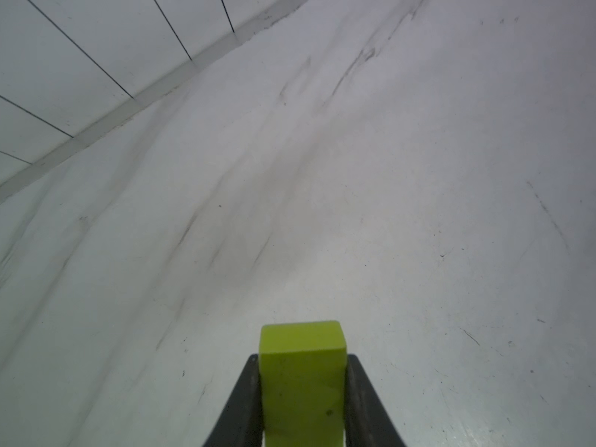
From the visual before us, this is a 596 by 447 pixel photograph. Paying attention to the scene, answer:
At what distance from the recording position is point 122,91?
0.877 feet

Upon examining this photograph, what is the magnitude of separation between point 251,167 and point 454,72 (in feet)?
0.642

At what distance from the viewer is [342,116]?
22.5 cm

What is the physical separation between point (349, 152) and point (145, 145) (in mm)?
191

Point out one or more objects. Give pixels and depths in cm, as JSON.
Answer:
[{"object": "lime-green block", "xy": [301, 386], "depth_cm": 8.0}]

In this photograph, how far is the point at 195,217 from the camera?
22.1 centimetres

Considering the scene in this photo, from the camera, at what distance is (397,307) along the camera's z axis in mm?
192

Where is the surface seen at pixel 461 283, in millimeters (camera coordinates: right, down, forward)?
(124, 43, 190)

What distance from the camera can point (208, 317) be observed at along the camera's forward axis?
0.205 meters

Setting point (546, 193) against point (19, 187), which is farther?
point (19, 187)

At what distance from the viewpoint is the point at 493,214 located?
0.645 feet

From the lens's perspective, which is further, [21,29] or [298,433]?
[21,29]

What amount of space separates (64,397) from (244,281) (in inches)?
6.69

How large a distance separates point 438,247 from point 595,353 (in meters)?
0.121

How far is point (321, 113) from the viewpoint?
22.8 centimetres

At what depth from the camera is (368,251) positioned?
0.201 meters

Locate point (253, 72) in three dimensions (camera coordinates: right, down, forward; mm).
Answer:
(-43, -136, 242)

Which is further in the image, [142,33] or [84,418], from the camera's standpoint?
[142,33]
